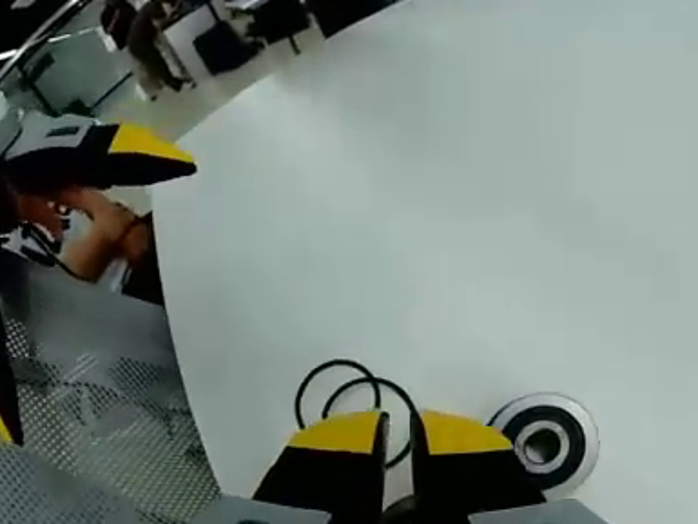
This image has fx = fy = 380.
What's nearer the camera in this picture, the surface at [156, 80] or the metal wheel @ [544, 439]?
the metal wheel @ [544, 439]

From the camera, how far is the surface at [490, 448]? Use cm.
8.0 centimeters

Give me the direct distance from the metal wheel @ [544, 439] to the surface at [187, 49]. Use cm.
352.4 centimeters

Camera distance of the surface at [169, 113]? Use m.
2.805 meters

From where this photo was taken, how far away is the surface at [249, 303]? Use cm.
23.6 centimeters

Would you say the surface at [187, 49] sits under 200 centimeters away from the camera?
no

